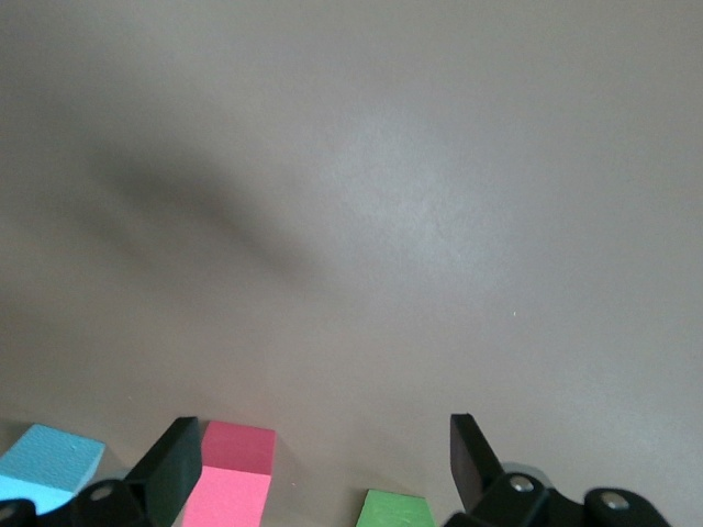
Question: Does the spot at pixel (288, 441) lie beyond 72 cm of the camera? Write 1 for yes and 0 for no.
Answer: 0

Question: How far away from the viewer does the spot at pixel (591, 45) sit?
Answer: 33.3 cm

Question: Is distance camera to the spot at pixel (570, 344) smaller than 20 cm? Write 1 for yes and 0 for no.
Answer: 0

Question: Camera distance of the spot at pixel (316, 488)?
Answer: 39.9 cm

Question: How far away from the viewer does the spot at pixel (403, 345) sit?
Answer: 37.4 cm

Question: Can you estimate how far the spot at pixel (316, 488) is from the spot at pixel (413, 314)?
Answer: 19.1 cm

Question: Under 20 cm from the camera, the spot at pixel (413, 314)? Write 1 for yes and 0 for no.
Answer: 0

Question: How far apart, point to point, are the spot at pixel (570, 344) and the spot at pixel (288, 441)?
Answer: 27.4 cm

